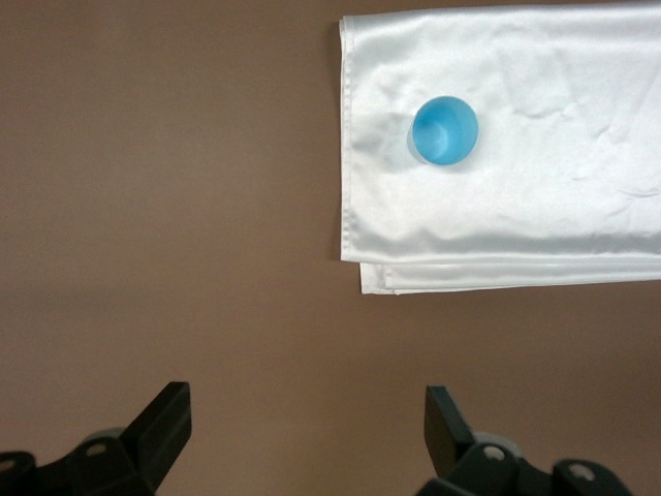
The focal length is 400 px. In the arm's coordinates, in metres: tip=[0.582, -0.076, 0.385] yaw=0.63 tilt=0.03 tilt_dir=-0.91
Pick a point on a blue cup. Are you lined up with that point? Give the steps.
Blue cup: pixel (446, 121)
Spot straight below the gripper: (326, 264)
Gap right in the picture ≈ 0.157 m
Gap up in the picture ≈ 0.184 m
Picture right, in the arm's axes = (cos(yaw), sin(yaw)) = (cos(0.63), sin(0.63)) = (0.808, 0.589)
Picture up, in the arm's axes = (-sin(yaw), cos(yaw)) = (-0.589, 0.808)
Move = gap right × picture right + gap up × picture up = 0.157 × (0.808, 0.589) + 0.184 × (-0.589, 0.808) = (0.018, 0.241) m
Target = tip + move = (0.582, -0.076) + (0.018, 0.241) = (0.600, 0.165) m
Distance to move = √(0.018² + 0.241²) = 0.242 m
Lined up (within 0.02 m)? 0.242 ≥ 0.02, so no
